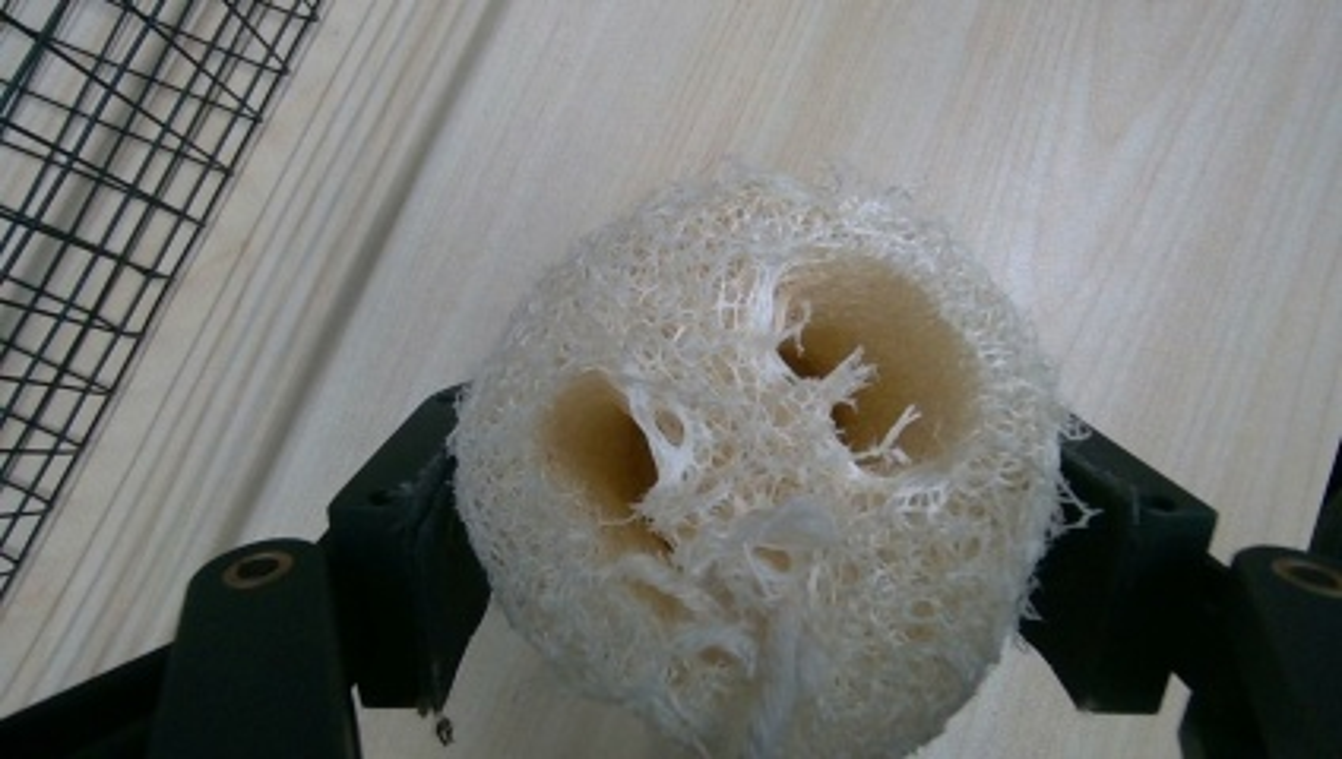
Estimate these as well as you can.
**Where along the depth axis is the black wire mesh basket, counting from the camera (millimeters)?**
151 mm or so.

